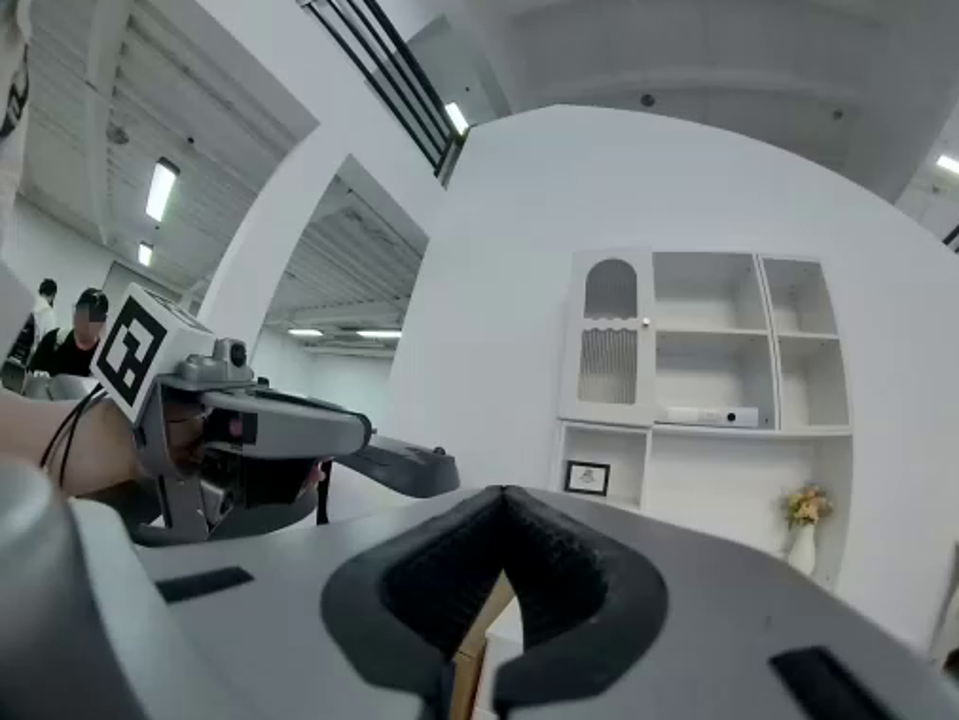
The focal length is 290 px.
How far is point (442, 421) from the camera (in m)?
1.316
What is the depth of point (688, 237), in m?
1.198
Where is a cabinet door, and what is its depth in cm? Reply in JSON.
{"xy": [609, 338], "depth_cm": 92.3}
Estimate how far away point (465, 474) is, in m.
1.185
